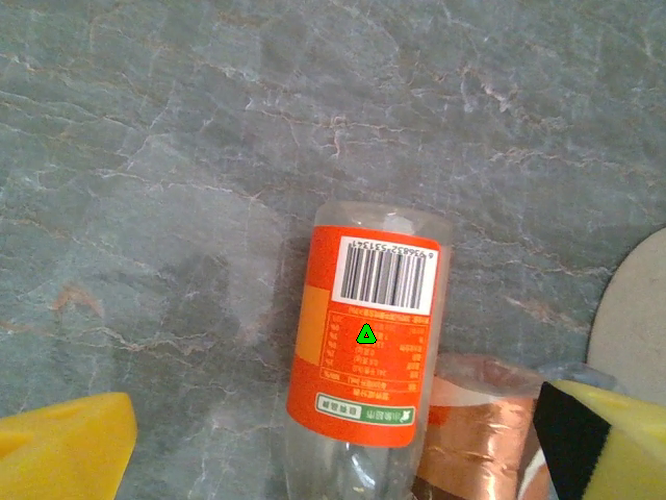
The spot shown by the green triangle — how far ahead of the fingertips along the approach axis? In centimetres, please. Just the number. 4.9
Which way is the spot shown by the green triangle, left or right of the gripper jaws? right
